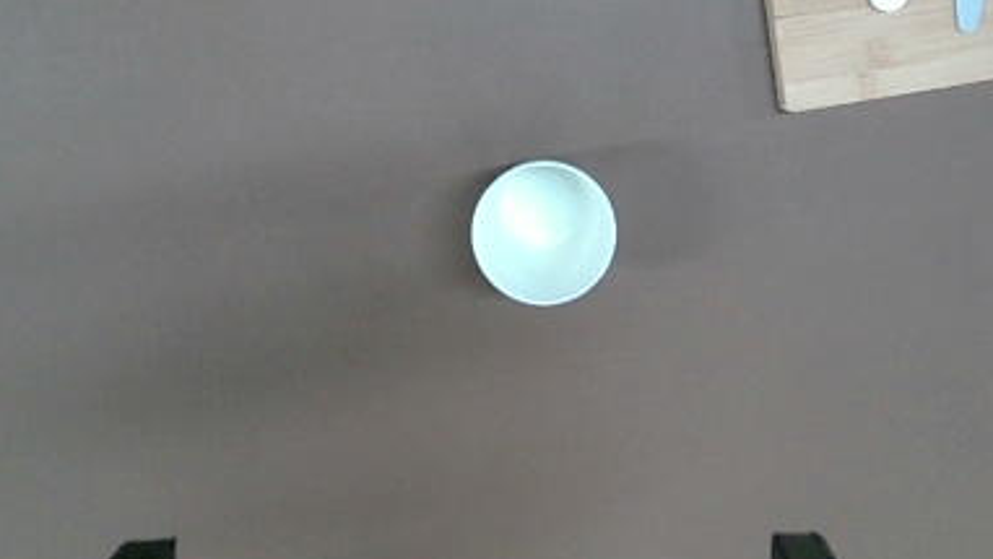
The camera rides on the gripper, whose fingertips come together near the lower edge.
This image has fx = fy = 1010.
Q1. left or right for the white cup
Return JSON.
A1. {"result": "right"}

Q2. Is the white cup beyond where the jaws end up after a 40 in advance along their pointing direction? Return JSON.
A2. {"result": false}

